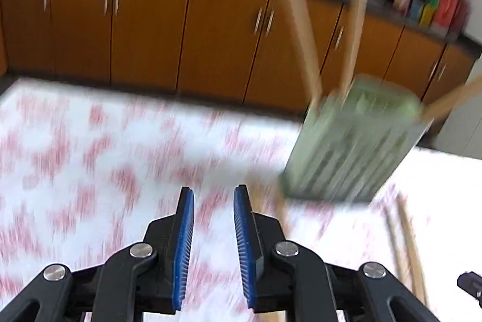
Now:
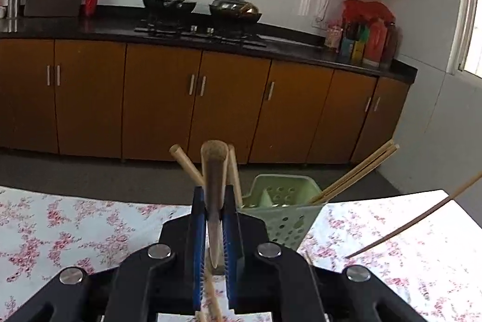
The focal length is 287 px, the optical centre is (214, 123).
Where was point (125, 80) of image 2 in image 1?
[187, 10]
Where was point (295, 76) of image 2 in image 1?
[365, 27]
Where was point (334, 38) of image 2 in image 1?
out of view
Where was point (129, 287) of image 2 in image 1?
on the gripper
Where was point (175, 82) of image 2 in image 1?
[240, 16]
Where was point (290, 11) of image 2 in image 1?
out of view
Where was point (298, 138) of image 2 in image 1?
hidden
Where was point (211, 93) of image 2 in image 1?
[277, 33]
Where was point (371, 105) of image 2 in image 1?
[435, 73]
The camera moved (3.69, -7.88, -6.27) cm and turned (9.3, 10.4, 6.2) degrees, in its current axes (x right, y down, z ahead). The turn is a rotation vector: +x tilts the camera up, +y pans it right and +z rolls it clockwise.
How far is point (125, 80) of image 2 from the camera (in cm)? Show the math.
In image 1: (187, 10)
Lens distortion: too large to triangulate
Depth by eye ≈ 135.2 cm
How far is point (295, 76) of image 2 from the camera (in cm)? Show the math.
In image 1: (365, 27)
Lens distortion: too large to triangulate
Depth by eye ≈ 151.3 cm
